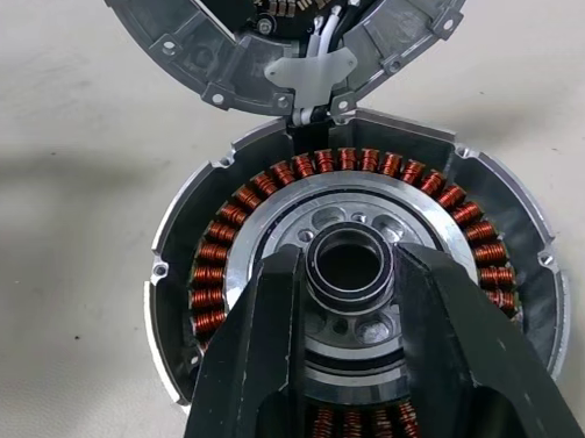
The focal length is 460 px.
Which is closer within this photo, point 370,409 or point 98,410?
point 370,409

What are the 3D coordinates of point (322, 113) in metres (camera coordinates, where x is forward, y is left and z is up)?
(0.123, -0.008, 0.028)

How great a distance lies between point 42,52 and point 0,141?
4.6 centimetres

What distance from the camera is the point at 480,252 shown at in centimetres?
11.0

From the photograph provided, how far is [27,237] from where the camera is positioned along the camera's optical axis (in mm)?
144

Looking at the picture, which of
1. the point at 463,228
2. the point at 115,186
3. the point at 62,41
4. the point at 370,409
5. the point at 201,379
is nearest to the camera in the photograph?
the point at 201,379

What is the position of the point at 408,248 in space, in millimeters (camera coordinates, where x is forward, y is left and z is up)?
(96, -24, -6)

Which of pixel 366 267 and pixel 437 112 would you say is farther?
pixel 437 112

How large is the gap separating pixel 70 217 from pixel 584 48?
0.628ft

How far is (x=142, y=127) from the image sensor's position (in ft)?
0.54

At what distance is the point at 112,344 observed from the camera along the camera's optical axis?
12.5 cm

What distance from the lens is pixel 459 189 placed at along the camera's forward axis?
0.386ft

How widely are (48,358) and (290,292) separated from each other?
0.274 ft

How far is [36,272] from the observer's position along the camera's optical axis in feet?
0.45

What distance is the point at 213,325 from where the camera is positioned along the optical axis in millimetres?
107

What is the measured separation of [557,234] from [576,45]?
8.2 centimetres

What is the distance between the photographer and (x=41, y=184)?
0.505 feet

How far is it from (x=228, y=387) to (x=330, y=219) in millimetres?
58

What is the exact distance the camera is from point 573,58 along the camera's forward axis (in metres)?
0.17

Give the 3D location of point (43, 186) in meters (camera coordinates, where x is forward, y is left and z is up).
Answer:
(0.154, 0.084, 0.011)

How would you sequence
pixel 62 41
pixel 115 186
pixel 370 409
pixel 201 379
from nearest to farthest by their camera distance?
pixel 201 379 → pixel 370 409 → pixel 115 186 → pixel 62 41

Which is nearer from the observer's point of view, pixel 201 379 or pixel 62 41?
pixel 201 379
